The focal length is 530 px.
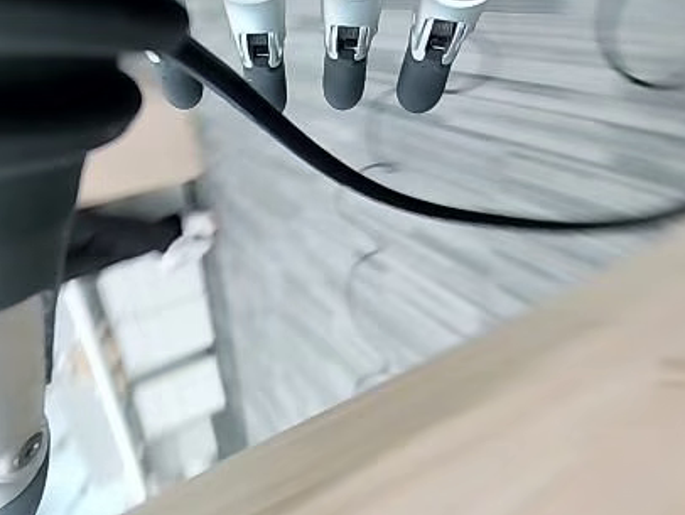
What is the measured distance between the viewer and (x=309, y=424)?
14.6cm

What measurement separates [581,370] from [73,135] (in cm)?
17.0

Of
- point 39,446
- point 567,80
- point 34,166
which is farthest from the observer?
point 567,80

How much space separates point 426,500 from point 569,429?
0.197 feet

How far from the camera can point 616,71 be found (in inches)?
30.63

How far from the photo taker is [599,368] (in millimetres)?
189

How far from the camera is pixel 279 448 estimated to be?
0.452 feet

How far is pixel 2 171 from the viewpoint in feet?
0.187

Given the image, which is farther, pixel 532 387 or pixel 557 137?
pixel 557 137

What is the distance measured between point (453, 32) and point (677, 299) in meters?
0.126

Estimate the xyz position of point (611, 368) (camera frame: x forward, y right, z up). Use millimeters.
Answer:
(193, 85, -35)

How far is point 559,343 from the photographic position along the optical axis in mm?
179

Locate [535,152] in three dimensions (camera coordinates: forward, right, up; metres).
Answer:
(0.902, 0.298, 0.169)

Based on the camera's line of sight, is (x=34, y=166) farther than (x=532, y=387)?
No

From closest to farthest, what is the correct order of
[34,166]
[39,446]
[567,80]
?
[34,166] < [39,446] < [567,80]

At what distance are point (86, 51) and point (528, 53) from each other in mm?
901

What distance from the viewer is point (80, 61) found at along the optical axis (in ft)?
0.187

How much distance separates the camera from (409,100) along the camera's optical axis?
18.5 centimetres

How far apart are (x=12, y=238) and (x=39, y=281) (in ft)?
0.050

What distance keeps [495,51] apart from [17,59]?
93.3 cm

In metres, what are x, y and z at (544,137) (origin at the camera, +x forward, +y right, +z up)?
(0.884, 0.305, 0.189)

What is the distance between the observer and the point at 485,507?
17.4 centimetres

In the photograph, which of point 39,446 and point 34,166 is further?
point 39,446
